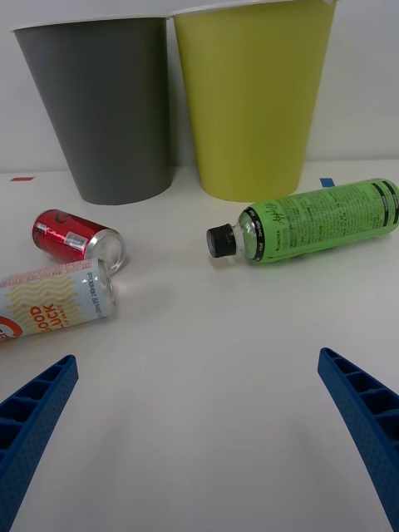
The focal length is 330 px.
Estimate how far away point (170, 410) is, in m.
0.220
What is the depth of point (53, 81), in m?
0.402
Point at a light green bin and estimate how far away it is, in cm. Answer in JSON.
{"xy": [250, 100], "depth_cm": 38.6}
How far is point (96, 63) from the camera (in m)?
0.382
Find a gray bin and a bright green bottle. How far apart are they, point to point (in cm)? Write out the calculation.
Gray bin: at (109, 109), depth ≈ 42.0 cm
Bright green bottle: at (312, 220), depth ≈ 31.4 cm
Gap in the image plane ≈ 27.6 cm
Depth gap = 42.0 - 31.4 = 10.6 cm
Distance = √(gap in the image plane² + depth gap²) = √(27.6² + 10.6²) = 29.6 cm
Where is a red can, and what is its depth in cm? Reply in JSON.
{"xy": [76, 238], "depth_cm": 33.0}
